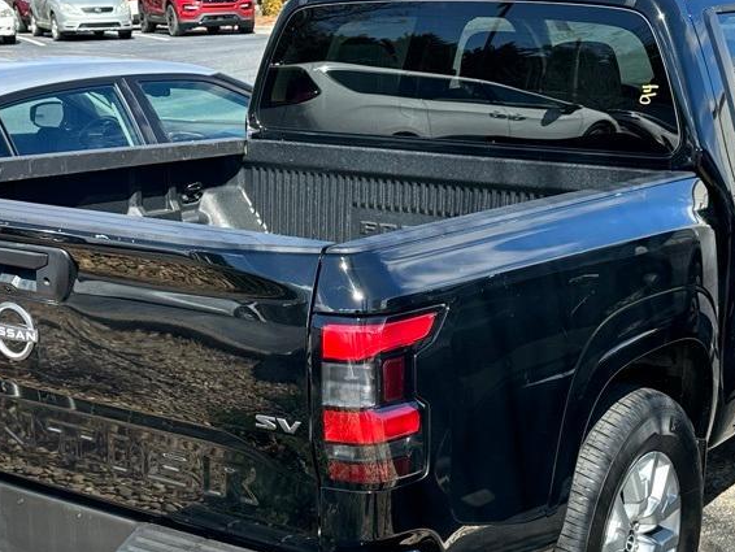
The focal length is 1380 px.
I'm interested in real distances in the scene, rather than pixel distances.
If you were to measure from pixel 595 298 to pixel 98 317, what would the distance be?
125cm

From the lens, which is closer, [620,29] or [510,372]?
[510,372]

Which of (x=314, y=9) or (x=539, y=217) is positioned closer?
(x=539, y=217)

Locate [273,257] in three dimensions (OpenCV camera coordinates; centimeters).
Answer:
(-20, -4, 294)

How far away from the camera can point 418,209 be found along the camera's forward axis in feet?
15.5

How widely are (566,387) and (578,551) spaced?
1.49 ft

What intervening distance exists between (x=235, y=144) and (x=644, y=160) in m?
1.59

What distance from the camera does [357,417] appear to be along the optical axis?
2892 mm

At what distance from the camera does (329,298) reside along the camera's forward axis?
2878 mm

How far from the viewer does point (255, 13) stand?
3668 cm

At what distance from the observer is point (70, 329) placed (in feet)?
10.5

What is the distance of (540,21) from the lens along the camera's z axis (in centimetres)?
458

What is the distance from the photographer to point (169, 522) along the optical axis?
10.5ft

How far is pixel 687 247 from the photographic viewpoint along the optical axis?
3.96m

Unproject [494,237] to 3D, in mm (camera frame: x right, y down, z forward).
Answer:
(302, -93, 3286)

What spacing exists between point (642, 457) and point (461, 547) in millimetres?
839

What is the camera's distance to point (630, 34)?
14.3ft

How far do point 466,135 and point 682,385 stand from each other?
45.9 inches

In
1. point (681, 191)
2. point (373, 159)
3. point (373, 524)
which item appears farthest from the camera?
point (373, 159)

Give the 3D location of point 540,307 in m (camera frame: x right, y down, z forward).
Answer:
(0.42, 0.08, 3.32)

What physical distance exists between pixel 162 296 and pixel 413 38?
6.89 feet

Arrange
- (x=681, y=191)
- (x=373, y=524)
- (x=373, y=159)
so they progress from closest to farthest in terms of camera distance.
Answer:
(x=373, y=524) < (x=681, y=191) < (x=373, y=159)
